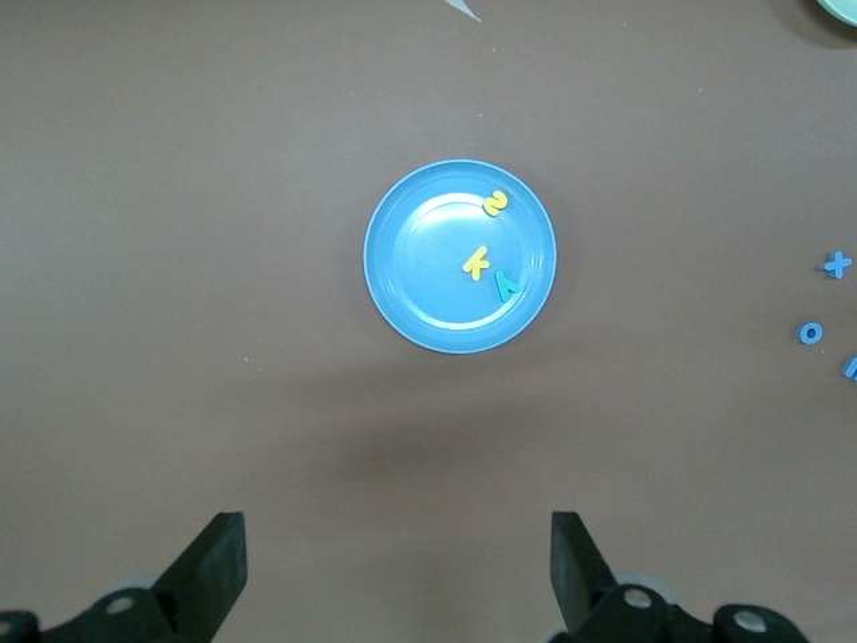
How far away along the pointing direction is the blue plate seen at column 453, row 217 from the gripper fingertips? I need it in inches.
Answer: 15.4 in.
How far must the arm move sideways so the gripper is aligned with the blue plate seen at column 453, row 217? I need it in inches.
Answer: Right: 1.2 in.
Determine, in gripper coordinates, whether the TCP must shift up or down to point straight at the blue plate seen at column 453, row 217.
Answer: Up.
